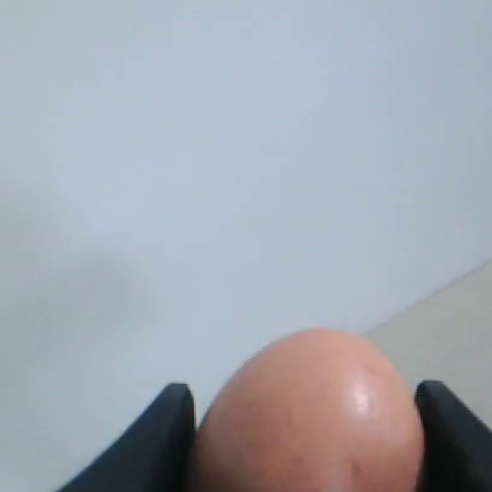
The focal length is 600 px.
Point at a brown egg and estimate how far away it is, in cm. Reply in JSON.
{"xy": [302, 485], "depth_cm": 8.5}
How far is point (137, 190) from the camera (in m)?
0.453
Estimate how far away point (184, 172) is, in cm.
45.2
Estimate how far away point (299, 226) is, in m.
0.484
